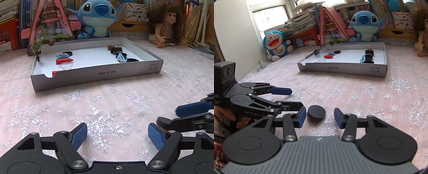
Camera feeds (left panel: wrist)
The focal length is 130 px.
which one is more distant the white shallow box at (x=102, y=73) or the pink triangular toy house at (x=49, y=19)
The pink triangular toy house
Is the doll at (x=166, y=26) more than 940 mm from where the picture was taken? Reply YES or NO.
NO
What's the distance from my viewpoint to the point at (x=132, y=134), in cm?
About 16.7 cm
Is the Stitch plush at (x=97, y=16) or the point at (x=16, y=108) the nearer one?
The point at (x=16, y=108)
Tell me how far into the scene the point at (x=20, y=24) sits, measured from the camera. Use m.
About 0.420 m
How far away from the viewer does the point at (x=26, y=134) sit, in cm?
About 15.4 cm
